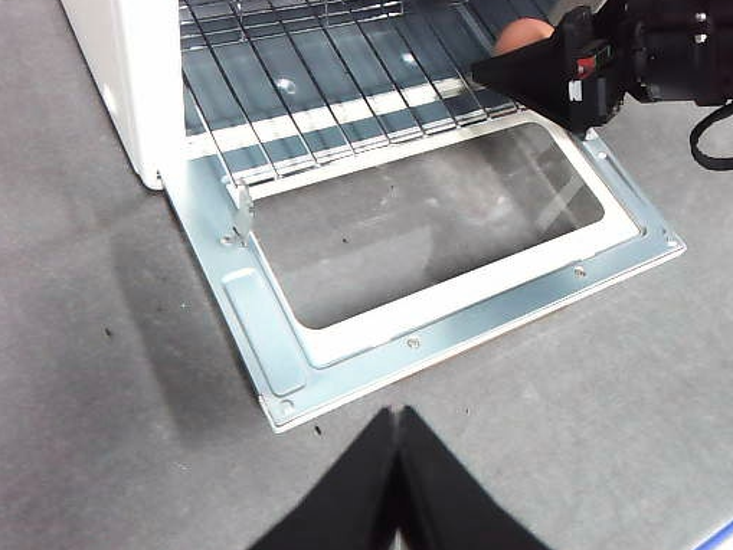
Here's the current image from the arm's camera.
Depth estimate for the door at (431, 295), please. 365 mm.
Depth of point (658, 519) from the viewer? 372 mm.
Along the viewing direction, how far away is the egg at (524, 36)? 421 mm.
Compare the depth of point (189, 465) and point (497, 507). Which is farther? Point (189, 465).
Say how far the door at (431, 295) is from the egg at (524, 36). 189 mm.
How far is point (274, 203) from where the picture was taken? 425 mm.
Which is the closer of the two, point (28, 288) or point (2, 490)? Point (2, 490).
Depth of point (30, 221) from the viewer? 384 mm.
